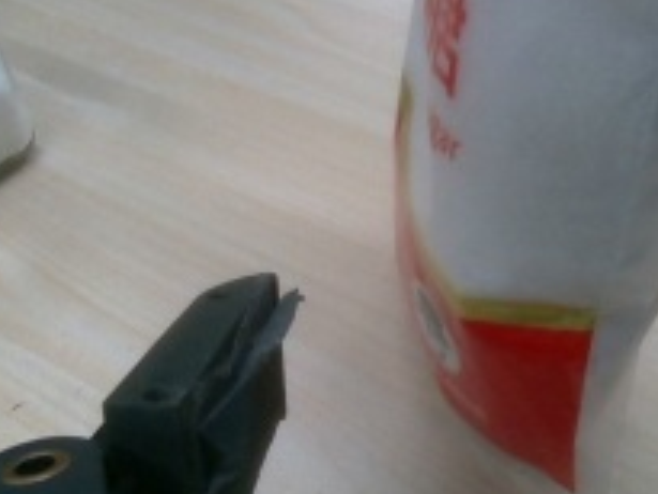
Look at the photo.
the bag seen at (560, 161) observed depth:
9.3 centimeters
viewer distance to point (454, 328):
13.2 centimeters
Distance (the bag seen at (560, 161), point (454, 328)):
4.8 centimeters
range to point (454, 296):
12.5 centimeters
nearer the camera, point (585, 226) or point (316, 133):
point (585, 226)
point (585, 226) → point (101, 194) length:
19.6 centimeters
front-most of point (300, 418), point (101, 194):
point (300, 418)
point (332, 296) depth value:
21.1 centimeters
